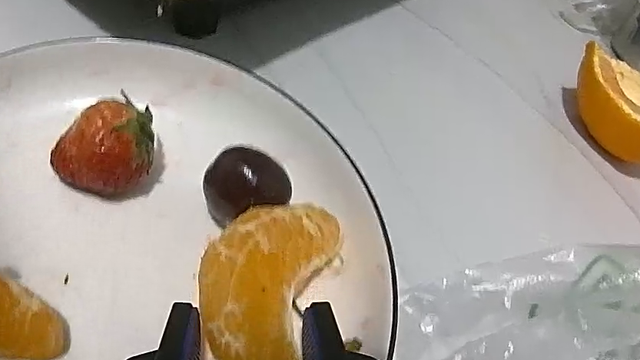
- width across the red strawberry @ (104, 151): 3.5 cm.
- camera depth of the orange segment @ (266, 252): 12.9 cm.
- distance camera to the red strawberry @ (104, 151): 14.4 cm.
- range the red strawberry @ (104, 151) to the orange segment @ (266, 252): 6.0 cm.
